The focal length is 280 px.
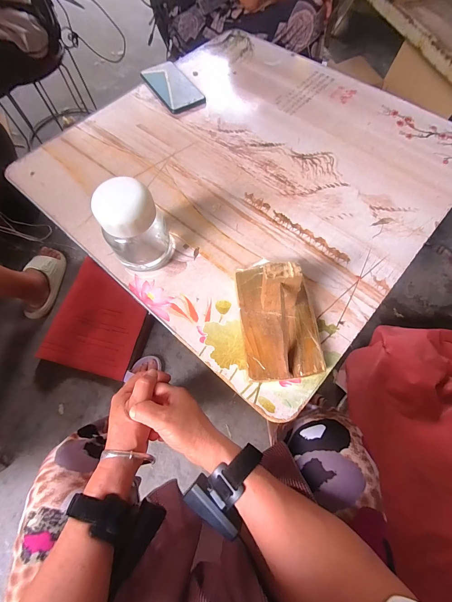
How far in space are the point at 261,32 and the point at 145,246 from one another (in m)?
0.882

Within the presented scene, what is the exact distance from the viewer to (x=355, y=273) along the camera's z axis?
0.386 metres

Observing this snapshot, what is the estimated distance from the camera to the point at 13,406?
82.1 centimetres

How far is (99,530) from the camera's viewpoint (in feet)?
0.917

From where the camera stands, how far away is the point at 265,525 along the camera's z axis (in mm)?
274

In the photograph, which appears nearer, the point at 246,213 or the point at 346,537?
the point at 346,537

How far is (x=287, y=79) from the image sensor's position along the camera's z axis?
561 mm

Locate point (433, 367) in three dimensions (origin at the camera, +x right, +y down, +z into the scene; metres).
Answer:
(0.455, 0.146, 0.621)

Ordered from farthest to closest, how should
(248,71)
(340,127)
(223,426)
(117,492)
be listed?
(223,426)
(248,71)
(340,127)
(117,492)

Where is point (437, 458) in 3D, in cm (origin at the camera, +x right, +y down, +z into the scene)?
(37.9, 28.2, 50.7)

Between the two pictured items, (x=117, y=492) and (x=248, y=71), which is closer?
(x=117, y=492)

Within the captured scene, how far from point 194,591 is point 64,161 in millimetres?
640

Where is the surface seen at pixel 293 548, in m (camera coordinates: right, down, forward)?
(0.062, 0.226, 0.258)

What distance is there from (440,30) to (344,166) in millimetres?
757

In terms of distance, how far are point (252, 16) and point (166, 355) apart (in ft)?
3.352

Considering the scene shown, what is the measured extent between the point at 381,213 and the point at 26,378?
101.2 cm

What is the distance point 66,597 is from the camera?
0.821ft

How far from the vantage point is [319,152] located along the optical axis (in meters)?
0.476

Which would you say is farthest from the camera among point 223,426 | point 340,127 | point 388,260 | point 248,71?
point 223,426

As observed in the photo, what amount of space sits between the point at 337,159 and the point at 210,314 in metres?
0.340

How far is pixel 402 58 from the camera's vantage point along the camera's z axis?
0.909 metres

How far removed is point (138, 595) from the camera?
1.037ft

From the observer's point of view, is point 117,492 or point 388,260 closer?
point 117,492
